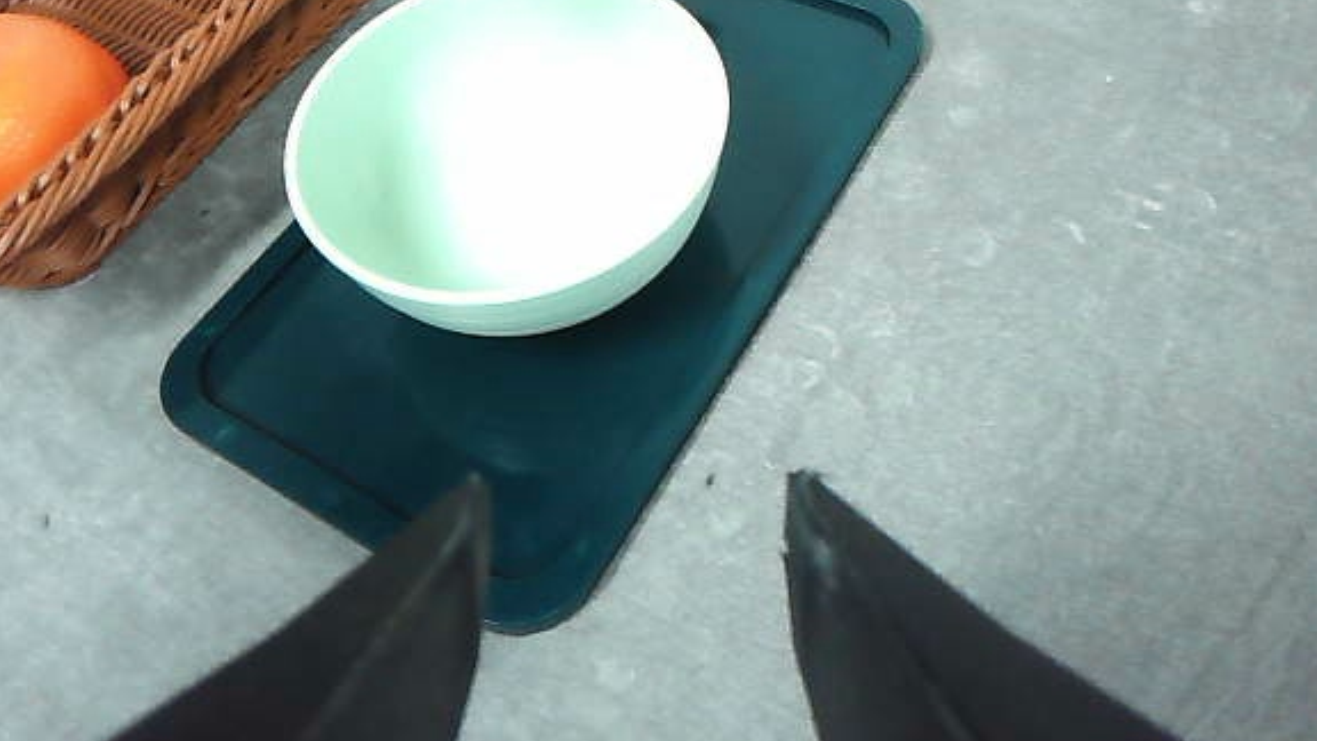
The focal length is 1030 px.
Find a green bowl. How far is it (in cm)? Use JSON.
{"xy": [504, 156], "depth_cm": 35.7}
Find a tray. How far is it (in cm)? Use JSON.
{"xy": [355, 408], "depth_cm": 32.8}
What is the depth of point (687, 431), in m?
0.309
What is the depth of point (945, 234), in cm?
34.2
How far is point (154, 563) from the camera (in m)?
0.310
